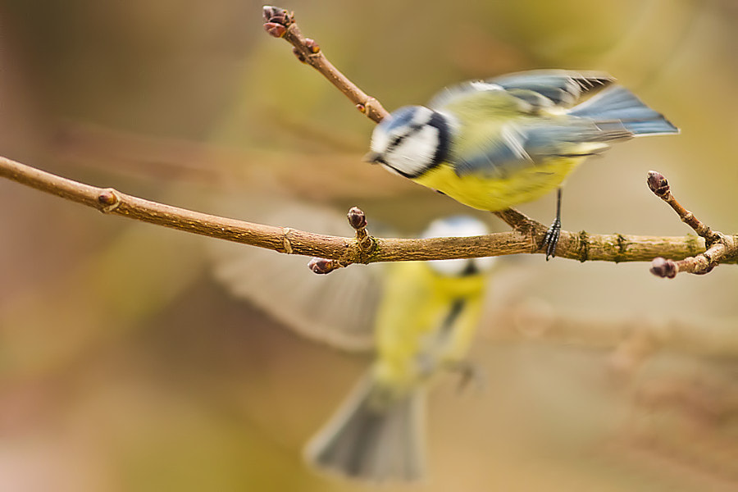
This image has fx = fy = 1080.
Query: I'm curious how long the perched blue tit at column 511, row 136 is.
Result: 10.8 centimeters.
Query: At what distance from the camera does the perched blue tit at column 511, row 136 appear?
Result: 39.6 centimeters.
